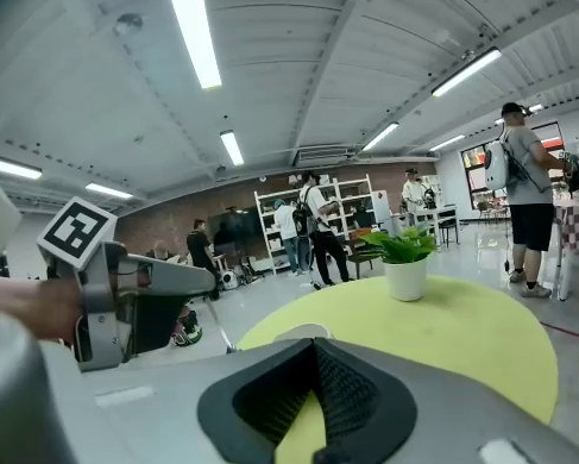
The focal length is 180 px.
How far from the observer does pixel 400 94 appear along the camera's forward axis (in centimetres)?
221.6

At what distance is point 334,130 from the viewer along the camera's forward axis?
3.397 meters

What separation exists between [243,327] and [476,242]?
3923mm

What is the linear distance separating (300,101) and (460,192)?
4712 millimetres

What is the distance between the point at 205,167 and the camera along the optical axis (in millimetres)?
3632

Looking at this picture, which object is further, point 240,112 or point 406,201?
point 406,201

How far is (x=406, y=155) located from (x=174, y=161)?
558.7 cm

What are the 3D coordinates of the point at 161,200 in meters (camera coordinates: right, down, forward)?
(-3.380, -0.876, 4.326)

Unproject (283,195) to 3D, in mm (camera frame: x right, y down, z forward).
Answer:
(-150, -875, 4341)

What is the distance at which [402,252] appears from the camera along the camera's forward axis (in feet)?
1.161

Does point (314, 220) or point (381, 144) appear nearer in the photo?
point (314, 220)

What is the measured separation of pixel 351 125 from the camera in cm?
323.0

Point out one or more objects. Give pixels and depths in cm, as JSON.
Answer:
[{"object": "yellow-green table", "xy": [466, 328], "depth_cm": 18.1}, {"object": "white cup", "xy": [299, 331], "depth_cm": 26.0}, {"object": "potted plant", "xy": [406, 261], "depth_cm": 35.5}]

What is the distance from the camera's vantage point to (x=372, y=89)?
217.3 centimetres

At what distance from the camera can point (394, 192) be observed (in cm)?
436.3

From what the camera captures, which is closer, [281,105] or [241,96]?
[241,96]

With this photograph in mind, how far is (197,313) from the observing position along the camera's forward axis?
2512 mm

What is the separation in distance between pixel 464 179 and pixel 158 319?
5.975 metres
